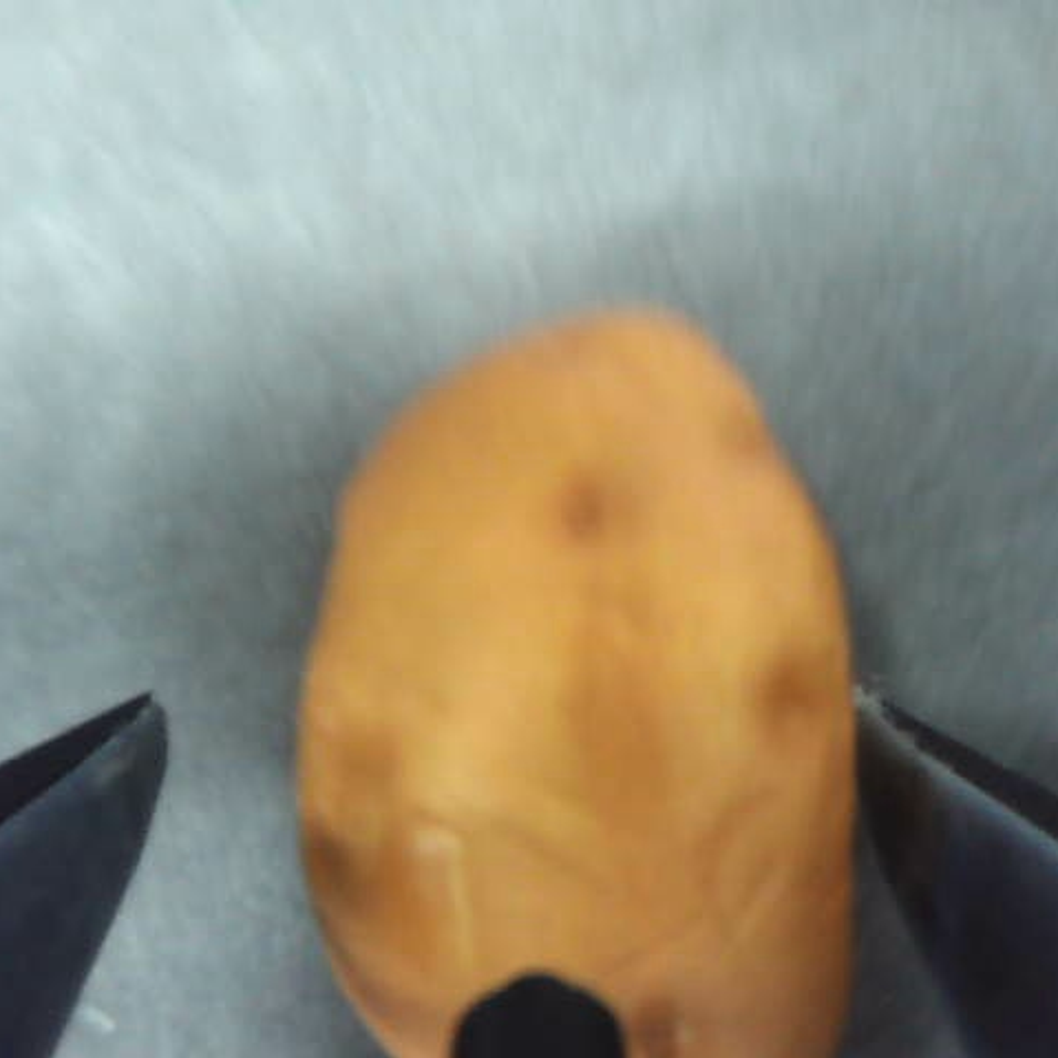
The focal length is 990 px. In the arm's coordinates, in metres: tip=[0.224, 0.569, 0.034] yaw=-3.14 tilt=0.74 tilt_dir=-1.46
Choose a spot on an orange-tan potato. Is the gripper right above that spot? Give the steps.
Orange-tan potato: at (577, 710)
Going straight down, the gripper lands at: (524, 719)
Offset right in the picture ≈ 0.008 m
Offset up in the picture ≈ -0.007 m
Picture right, in the arm's axes = (cos(yaw), sin(yaw)) = (cos(-3.14), sin(-3.14)) = (-1.000, -0.002)
Picture up, in the arm's axes = (-sin(yaw), cos(yaw)) = (0.002, -1.000)
Move = offset right · picture right + offset up · picture up = 0.008 · (-1.000, -0.002) + (-0.007) · (0.002, -1.000) = (-0.008, 0.007) m
New position = tip + move = (0.224, 0.569) + (-0.008, 0.007) = (0.216, 0.576) m
Distance to move = √((-0.008)² + 0.007²) = 0.011 m
Lined up (within 0.02 m)? 0.011 < 0.02, so yes
